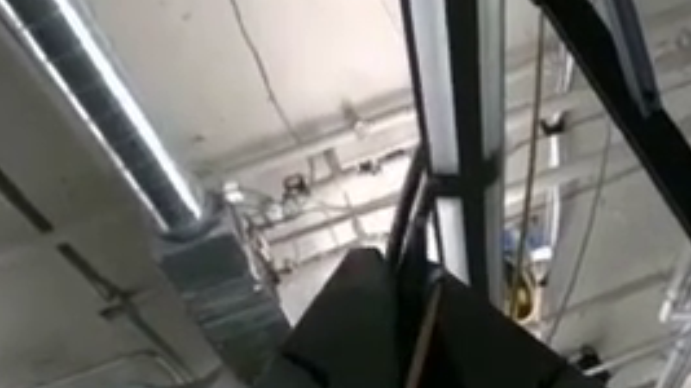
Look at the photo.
<question>How far away does pixel x=177, y=257 sit from the point where this was shot? Roughly is fine.</question>
<answer>About 120 inches.</answer>
<question>What's the range from the camera to pixel x=361, y=340? Roughly is fine.</question>
<answer>About 3 inches.</answer>
<question>Pixel x=511, y=327 is it farther from camera than pixel x=267, y=208? Reply YES or NO.</question>
<answer>NO.</answer>
